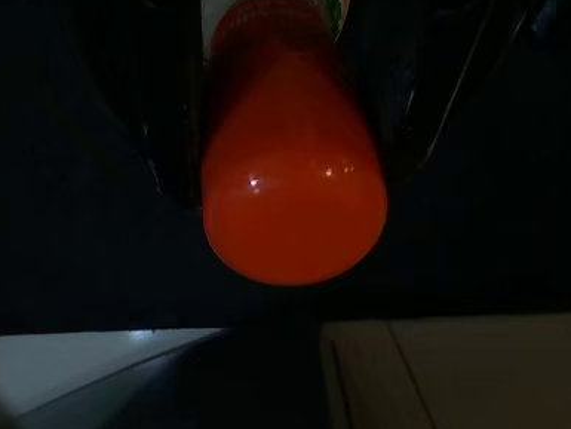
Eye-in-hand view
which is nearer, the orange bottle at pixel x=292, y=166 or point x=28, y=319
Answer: The orange bottle at pixel x=292, y=166
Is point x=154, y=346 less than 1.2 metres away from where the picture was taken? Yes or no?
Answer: Yes
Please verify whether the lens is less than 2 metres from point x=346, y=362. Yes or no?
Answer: Yes
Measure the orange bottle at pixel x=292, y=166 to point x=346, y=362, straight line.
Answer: 0.755 metres
